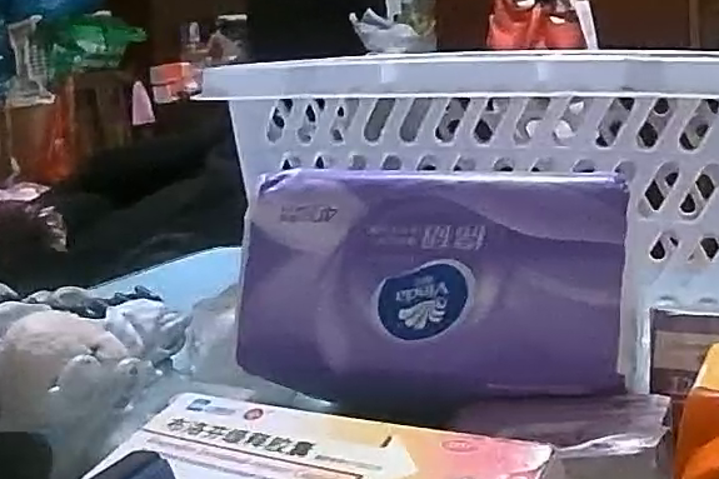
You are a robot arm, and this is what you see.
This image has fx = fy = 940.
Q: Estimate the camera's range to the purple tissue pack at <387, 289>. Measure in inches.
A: Depth: 10.9 in.
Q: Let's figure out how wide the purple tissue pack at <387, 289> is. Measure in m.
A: 0.069 m
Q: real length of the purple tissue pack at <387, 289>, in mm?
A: Around 118 mm long.
